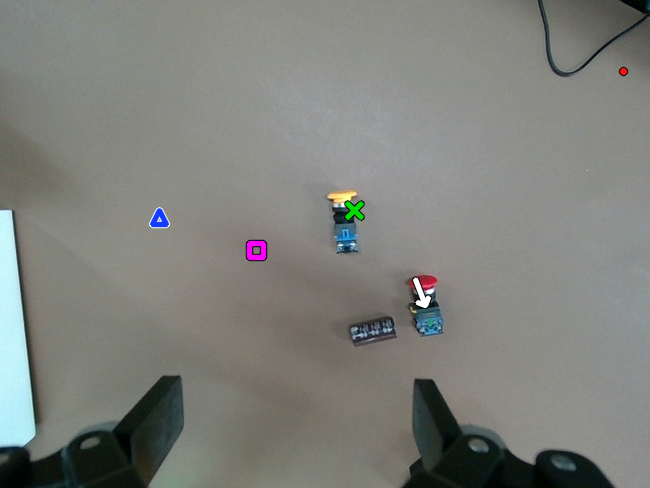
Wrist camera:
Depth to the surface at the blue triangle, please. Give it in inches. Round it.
22 inches
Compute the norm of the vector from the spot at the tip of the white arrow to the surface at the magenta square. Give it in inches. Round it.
10 inches
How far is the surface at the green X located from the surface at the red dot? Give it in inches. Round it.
15 inches
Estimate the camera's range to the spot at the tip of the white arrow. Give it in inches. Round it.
21 inches
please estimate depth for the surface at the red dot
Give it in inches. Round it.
20 inches
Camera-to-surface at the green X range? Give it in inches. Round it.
21 inches
